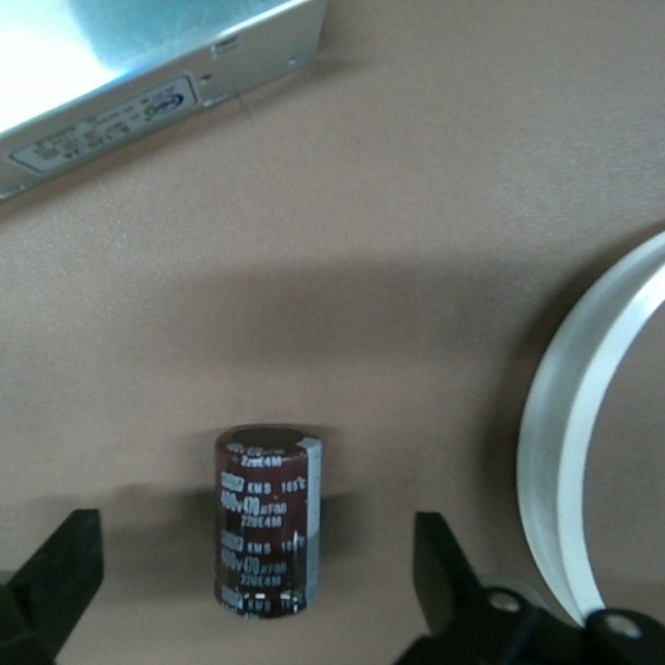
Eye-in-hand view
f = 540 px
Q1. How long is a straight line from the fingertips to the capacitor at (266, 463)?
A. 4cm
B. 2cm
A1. A. 4cm

